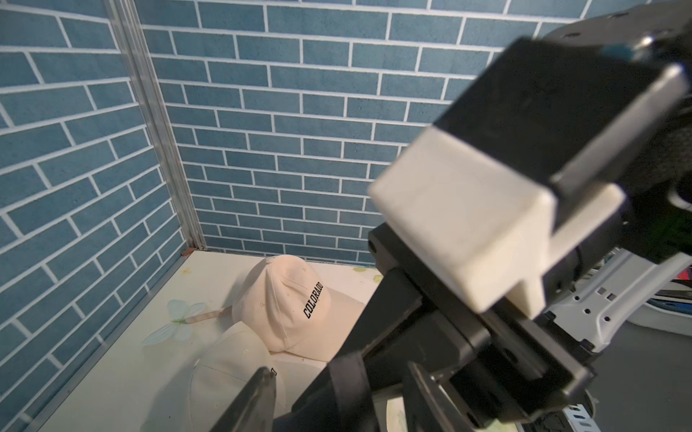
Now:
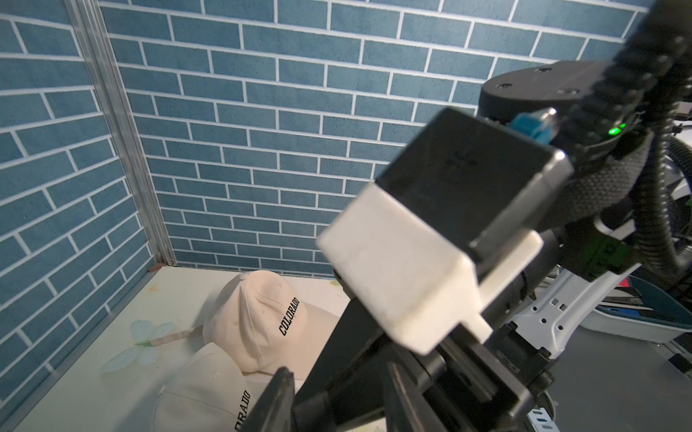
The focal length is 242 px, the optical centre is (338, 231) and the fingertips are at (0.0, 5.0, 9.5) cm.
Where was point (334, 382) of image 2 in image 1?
[366, 355]
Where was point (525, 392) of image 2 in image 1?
[582, 371]
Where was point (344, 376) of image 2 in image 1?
[376, 349]
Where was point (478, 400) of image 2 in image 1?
[525, 377]
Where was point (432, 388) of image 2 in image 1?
[471, 364]
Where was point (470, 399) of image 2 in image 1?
[515, 376]
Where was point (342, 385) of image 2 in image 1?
[373, 359]
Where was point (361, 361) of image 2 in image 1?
[396, 333]
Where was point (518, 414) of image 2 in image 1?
[573, 392]
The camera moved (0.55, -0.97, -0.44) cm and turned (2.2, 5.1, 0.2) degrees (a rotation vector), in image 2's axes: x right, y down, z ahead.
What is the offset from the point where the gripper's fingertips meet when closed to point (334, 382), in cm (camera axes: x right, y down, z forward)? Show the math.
In image 1: (366, 355)
Lens distortion: small, but non-square pixels can throw off triangulation
Depth ≈ 10.7 cm
Right of the camera ≈ -0.2 cm
Down from the camera ≈ 6.2 cm
From the fingertips = (right, down, depth) − fingertips = (-0.2, 6.2, 10.7) − (0.0, 5.0, 9.5) = (-0.2, 1.2, 1.2) cm
Between the fingers? maybe
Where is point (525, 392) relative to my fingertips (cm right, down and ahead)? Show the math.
In image 1: (582, 371)
Lens distortion: small
With the camera's turn undone = (582, 371) rotated by (-2.2, -5.1, -0.2) degrees = (547, 371)
Disparity in x = 547 − 525 = 22 px
Pixels from centre = 547 − 338 = 209 px
Depth = (focal length × move right − pixels from centre × move ahead) ÷ disparity = (242 × 0.55 − 209 × (-0.44)) ÷ 22 = (133.1 − (-91.96)) ÷ 22 = 225.06 ÷ 22 = 10.2 cm
Right of the camera ≈ 7.9 cm
Down from the camera ≈ 6.4 cm
From the fingertips = (right, down, depth) − fingertips = (7.9, 6.4, 10.2) − (0.0, 5.0, 9.5) = (7.9, 1.4, 0.7) cm
Between the fingers? no
